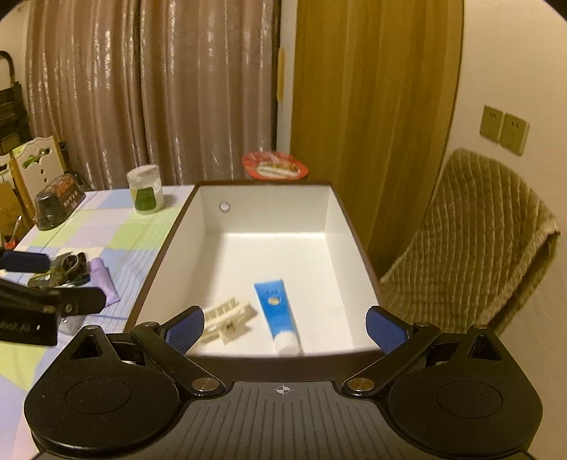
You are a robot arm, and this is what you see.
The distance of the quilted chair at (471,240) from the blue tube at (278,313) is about 20.4 inches.
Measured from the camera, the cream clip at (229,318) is 12.8 inches away.
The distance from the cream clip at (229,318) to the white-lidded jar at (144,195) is 15.7 inches.
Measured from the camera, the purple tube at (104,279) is 15.1 inches away.
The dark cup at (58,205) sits 20.6 inches from the camera.
